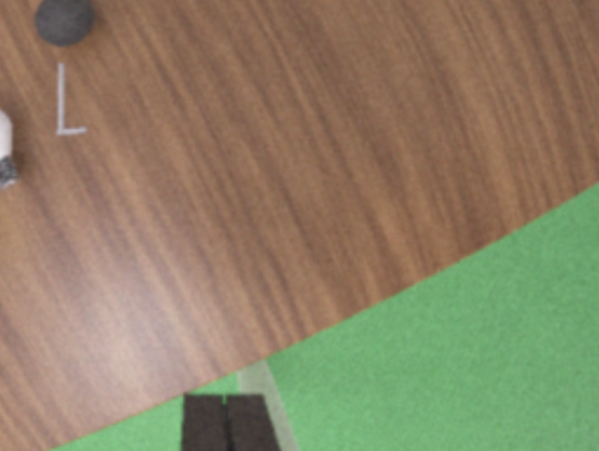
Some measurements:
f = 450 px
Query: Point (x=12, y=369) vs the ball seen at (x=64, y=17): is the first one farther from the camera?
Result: Yes.
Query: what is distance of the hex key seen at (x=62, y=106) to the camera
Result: About 0.202 m.
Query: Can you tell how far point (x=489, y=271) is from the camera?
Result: About 1.303 m.
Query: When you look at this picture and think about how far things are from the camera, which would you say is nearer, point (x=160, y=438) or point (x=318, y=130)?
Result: Point (x=318, y=130).
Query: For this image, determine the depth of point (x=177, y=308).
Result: About 0.228 m.
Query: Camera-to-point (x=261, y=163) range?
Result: About 0.231 m.
